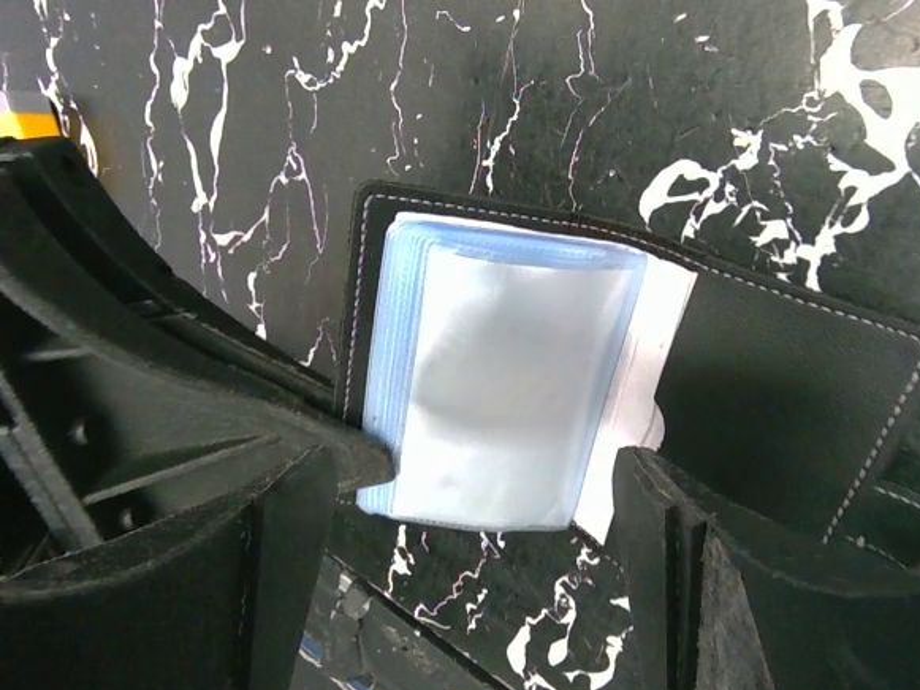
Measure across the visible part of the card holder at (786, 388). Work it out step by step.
Physical size ~ 14.1 cm
Edge pixels: (343, 343), (898, 432)
Apparent size = sqrt((898 - 343)**2 + (432 - 343)**2) = 562 px
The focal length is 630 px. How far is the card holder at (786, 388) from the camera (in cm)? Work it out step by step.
Distance from the camera = focal length * physical size / apparent size = 630 * 14.1 / 562 = 15.8 cm
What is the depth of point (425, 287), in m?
0.16
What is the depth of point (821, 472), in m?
0.16
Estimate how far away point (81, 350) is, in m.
0.14
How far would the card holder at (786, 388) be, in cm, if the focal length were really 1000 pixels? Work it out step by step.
Distance from the camera = focal length * physical size / apparent size = 1000 * 14.1 / 562 = 25.1 cm
